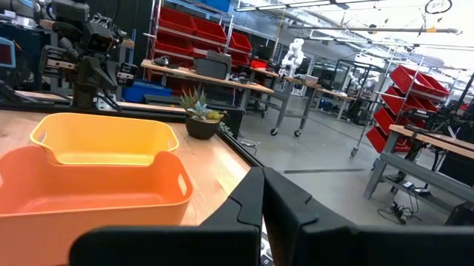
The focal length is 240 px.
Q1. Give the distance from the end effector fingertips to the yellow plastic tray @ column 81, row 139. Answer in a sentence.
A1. From the fingertips, the distance to the yellow plastic tray @ column 81, row 139 comes to 435 mm.

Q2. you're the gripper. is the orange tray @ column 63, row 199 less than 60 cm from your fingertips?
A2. Yes.

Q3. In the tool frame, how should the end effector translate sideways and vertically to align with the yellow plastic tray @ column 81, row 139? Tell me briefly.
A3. Move the gripper 294 mm left and 103 mm down.

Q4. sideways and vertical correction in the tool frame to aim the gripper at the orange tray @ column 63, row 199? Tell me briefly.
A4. It's 243 mm left and 136 mm down.

